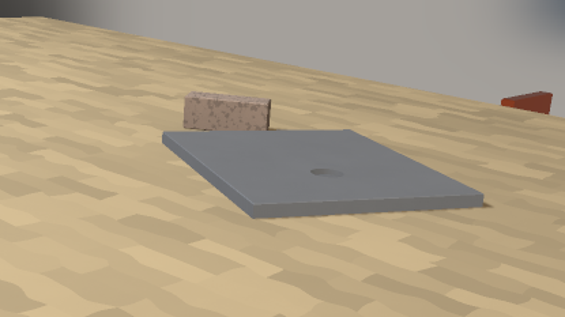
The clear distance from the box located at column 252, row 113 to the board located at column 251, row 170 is 1.4 centimetres.
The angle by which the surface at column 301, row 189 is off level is 0°.
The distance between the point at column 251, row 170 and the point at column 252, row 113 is 13.5 centimetres.
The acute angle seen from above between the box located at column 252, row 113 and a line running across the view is 6°.
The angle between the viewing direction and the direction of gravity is 76°.
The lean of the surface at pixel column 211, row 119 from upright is 0°.
